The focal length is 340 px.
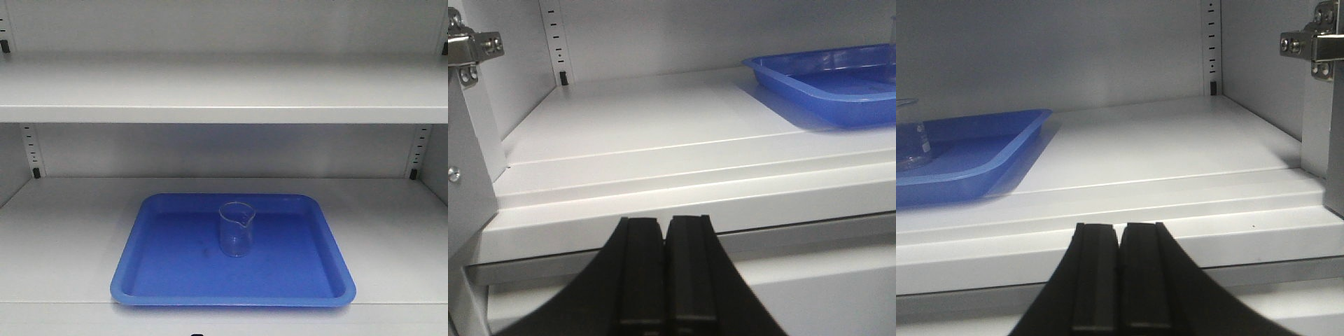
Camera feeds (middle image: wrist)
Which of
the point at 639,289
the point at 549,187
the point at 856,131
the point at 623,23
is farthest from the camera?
the point at 623,23

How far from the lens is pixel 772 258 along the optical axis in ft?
0.82

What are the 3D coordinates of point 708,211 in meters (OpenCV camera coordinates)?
(0.029, 0.039, 0.225)

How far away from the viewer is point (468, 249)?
0.710 feet

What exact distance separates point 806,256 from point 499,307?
21.9 centimetres

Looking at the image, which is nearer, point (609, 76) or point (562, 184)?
point (562, 184)

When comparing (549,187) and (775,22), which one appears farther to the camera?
(775,22)

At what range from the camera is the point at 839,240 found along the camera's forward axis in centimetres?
25.4

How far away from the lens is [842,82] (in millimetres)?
456

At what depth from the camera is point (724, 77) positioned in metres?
0.56

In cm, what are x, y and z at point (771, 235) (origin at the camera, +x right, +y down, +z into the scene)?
(7.4, 5.7, 23.9)

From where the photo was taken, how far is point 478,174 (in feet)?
0.69

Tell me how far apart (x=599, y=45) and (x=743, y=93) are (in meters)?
0.29

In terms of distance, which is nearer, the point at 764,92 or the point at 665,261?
the point at 665,261

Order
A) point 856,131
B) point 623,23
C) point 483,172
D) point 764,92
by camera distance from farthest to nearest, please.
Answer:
point 623,23 > point 764,92 > point 856,131 > point 483,172

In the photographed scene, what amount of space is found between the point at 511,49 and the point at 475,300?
285 millimetres

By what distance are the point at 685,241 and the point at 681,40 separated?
569mm

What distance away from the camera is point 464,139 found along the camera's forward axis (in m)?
0.20

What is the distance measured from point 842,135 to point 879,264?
10.1 cm

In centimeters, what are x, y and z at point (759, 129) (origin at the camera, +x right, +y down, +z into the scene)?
(8.7, -2.1, 31.6)

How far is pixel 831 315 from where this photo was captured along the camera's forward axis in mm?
260

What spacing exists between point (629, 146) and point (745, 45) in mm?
417

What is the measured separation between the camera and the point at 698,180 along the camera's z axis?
0.25 metres
